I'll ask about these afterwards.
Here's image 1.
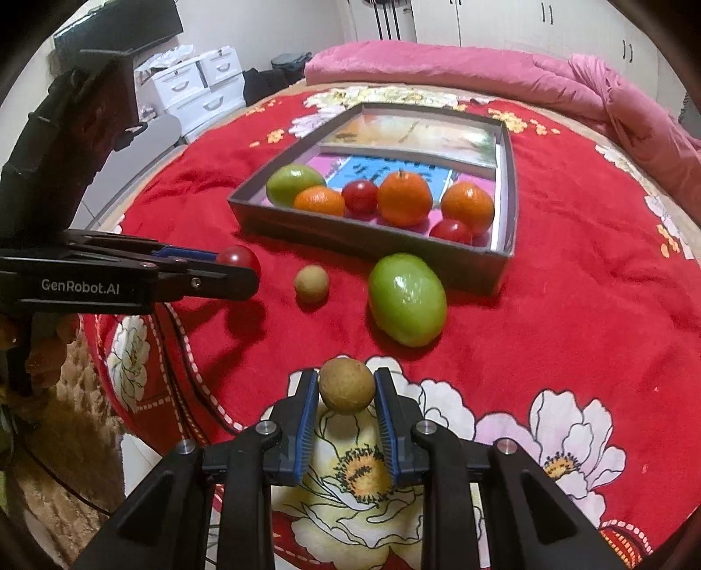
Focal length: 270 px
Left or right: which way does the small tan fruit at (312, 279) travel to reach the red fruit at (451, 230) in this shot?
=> Right.
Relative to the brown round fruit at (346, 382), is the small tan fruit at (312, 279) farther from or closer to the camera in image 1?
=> Farther.
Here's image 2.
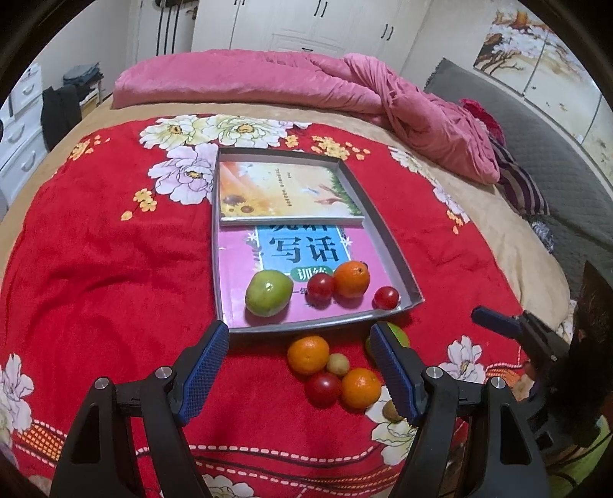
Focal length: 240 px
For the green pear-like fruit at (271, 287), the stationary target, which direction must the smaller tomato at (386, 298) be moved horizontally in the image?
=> Left.
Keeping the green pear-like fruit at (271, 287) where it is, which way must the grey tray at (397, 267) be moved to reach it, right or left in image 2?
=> Left.
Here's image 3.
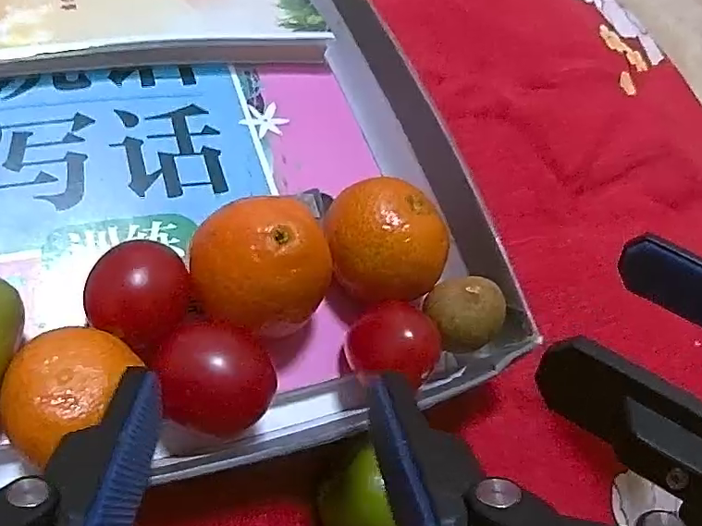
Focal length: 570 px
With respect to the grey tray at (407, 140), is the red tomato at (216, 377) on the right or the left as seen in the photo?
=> Left.
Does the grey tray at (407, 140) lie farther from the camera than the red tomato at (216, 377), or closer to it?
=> Farther.
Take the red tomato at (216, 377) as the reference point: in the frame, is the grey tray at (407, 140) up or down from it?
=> Up.
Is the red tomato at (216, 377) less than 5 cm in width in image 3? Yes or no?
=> Yes.
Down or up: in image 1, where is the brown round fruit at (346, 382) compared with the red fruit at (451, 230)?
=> Down.
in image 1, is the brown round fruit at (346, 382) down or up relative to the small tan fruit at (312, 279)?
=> Down.
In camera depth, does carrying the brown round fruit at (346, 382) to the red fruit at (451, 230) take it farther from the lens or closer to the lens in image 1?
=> Farther.
